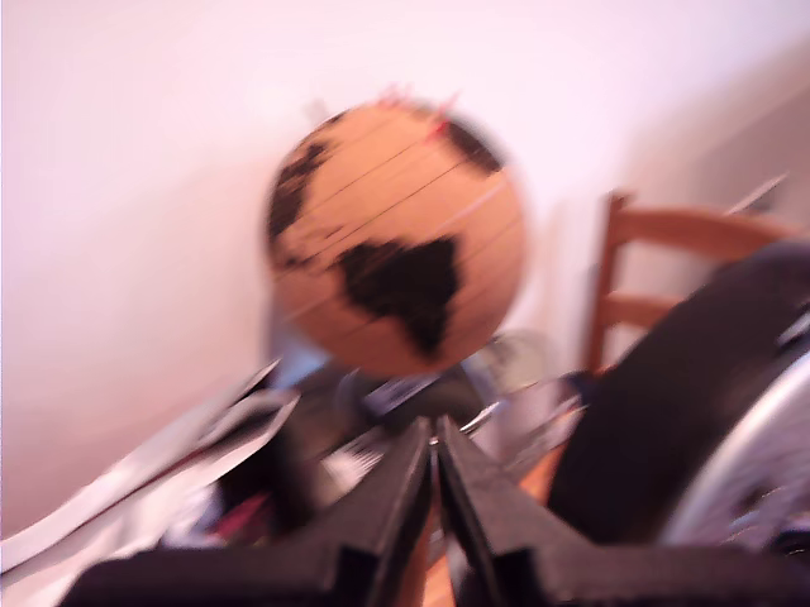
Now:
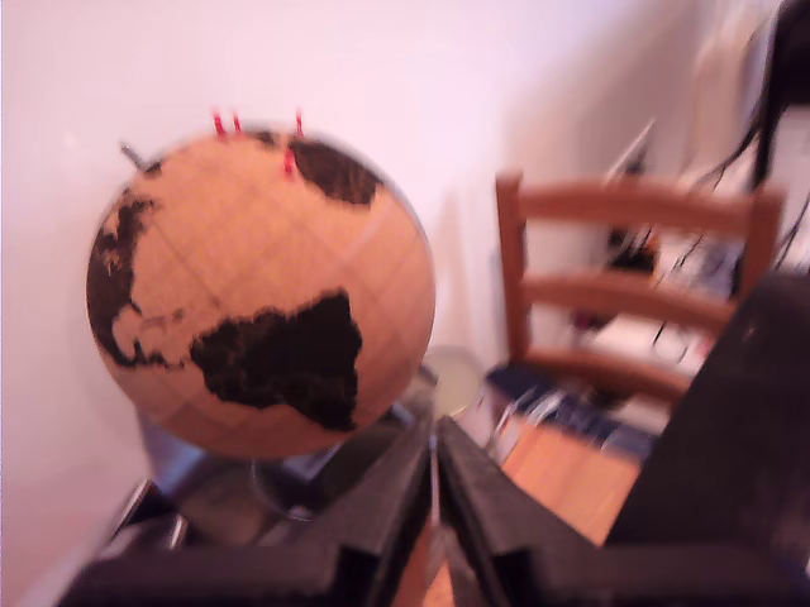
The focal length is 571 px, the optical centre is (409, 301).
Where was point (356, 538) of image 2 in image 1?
on the gripper
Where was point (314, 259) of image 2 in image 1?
[438, 209]
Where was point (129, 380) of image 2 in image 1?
[285, 275]
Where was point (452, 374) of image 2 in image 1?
[523, 356]
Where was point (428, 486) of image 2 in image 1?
on the gripper
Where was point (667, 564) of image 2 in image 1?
on the gripper
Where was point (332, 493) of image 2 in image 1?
[402, 420]
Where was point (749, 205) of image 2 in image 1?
out of view
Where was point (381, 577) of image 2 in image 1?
on the gripper
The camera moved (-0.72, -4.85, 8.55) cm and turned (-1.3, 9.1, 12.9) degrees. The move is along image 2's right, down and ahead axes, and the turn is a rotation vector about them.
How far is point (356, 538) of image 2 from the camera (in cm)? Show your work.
Match in image 1: it moves with the camera, so can't triangulate
Depth by eye ≈ 8.1 cm
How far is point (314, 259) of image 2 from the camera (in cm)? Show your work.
Match in image 1: (438, 209)
Lens distortion: small
With the camera's turn undone = (438, 209) rotated by (1.3, -9.1, -12.9) degrees = (325, 201)
Parallax in y = 201 − 259 = -58 px
Pixels from centre = 201 − 301 = -100 px
Depth = (focal length × move down − pixels from centre × move ahead) ÷ parallax = (571 × (-4.85) − (-100) × 8.55) ÷ (-58) = (-2769.35 − (-855)) ÷ (-58) = -1914.35 ÷ (-58) = 33.0 cm
